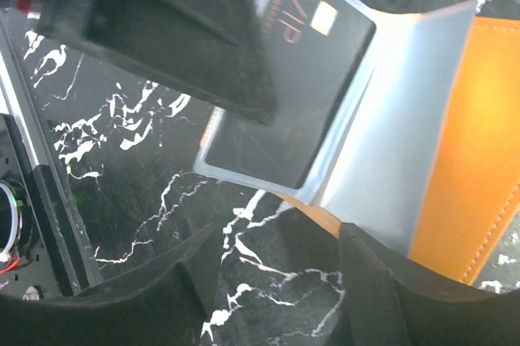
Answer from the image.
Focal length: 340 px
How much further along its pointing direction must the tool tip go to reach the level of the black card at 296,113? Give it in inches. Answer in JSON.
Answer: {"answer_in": 1.6}
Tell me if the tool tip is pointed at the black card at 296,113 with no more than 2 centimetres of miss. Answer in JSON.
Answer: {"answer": false}
